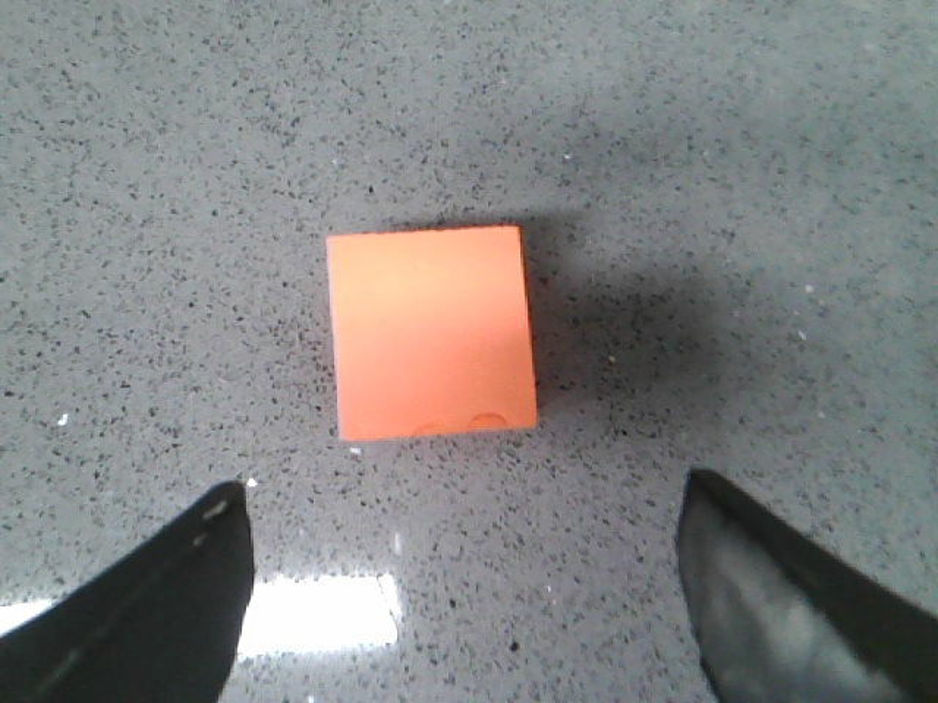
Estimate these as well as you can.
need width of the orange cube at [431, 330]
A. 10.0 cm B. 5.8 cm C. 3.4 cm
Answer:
B
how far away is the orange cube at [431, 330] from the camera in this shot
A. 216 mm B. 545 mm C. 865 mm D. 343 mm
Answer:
A
